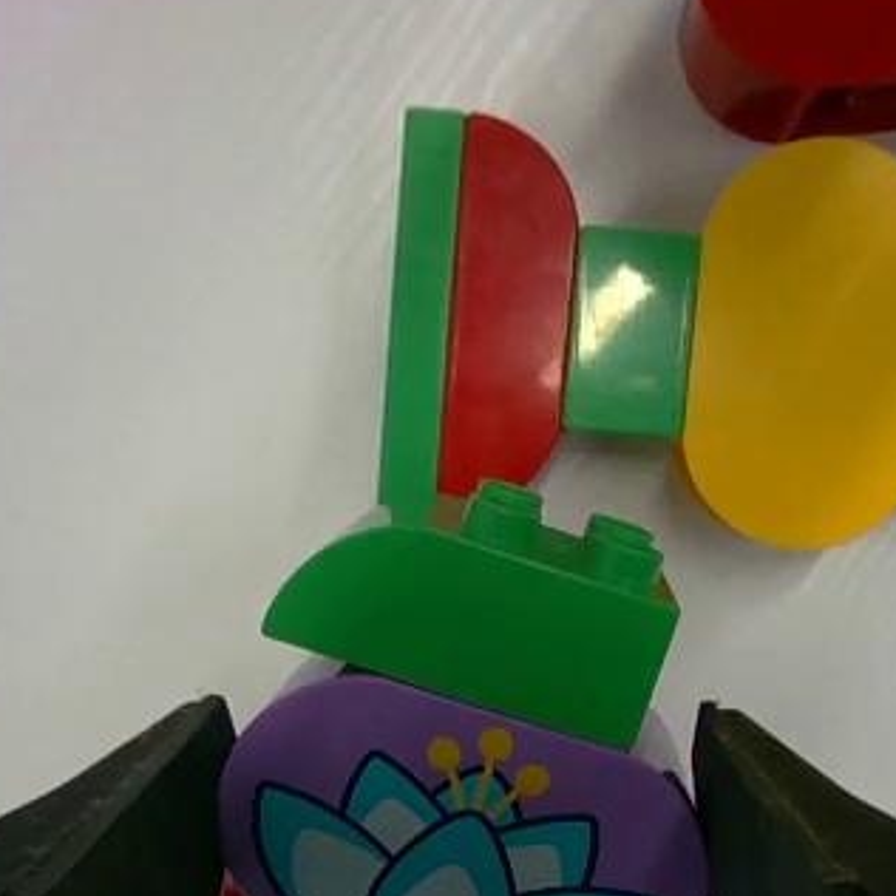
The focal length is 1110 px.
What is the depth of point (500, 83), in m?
0.199
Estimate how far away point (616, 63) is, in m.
0.197
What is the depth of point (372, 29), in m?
0.199
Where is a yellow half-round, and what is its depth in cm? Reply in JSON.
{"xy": [829, 242], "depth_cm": 16.8}
